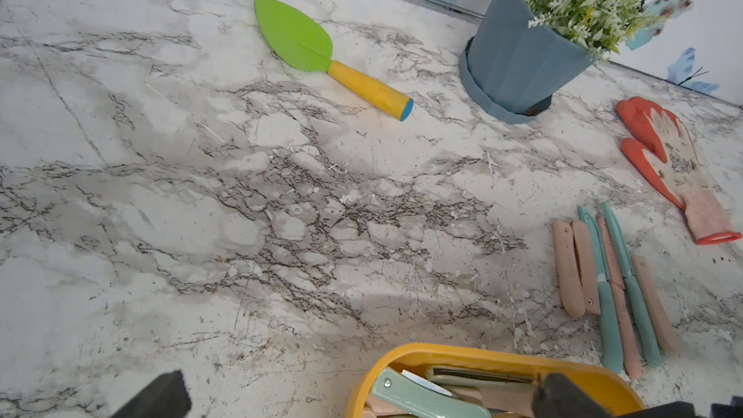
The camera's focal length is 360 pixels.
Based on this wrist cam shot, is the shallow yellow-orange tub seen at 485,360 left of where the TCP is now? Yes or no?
no
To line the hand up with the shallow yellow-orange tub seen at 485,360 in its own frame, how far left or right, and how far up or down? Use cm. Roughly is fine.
right: 9; down: 13
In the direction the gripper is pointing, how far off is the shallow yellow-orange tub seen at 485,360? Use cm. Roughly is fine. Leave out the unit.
11
